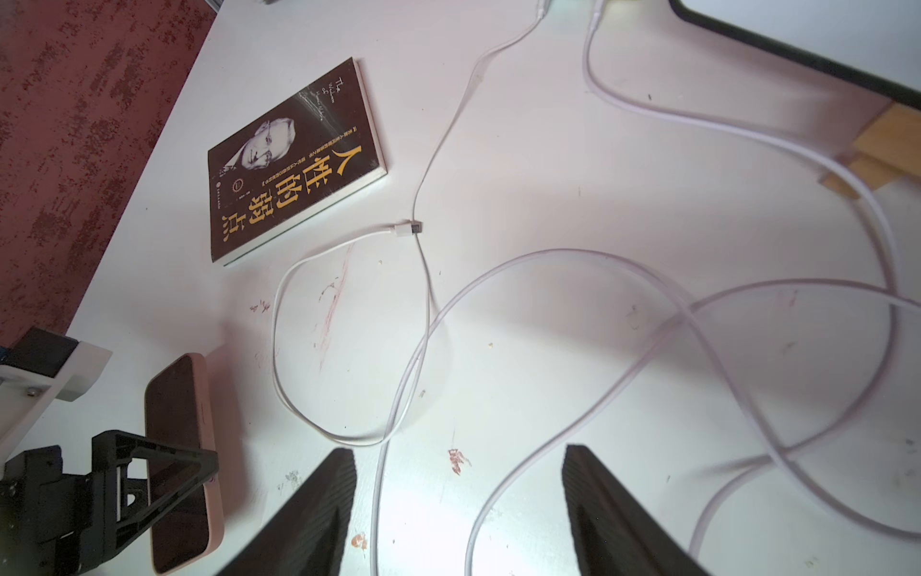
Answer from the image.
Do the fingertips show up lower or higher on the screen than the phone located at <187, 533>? Higher
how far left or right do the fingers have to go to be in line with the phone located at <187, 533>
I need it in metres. Left: 0.203 metres
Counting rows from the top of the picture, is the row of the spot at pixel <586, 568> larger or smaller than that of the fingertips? Larger
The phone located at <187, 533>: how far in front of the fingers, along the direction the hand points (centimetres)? 7.5 centimetres
